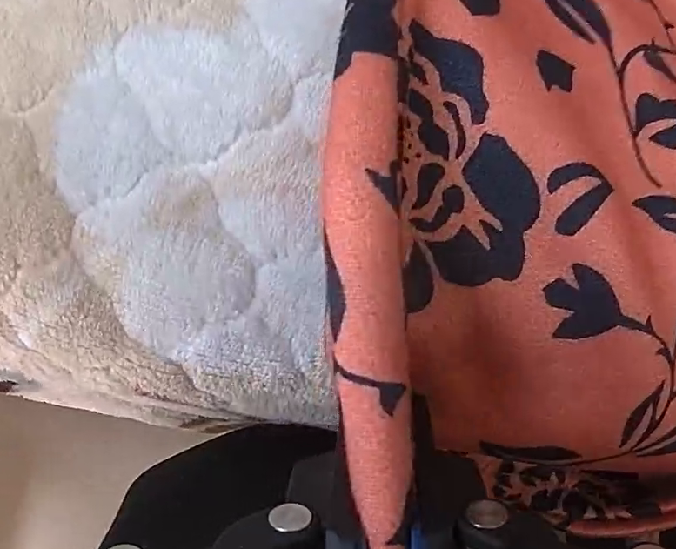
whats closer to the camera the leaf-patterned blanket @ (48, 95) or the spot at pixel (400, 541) The spot at pixel (400, 541).
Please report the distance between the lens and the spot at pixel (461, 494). 8.4 cm.
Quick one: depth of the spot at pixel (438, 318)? 11.1 cm.
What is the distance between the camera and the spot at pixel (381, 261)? 8.9 cm.
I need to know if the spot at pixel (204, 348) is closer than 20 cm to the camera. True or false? True.
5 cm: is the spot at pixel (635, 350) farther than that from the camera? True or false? True.
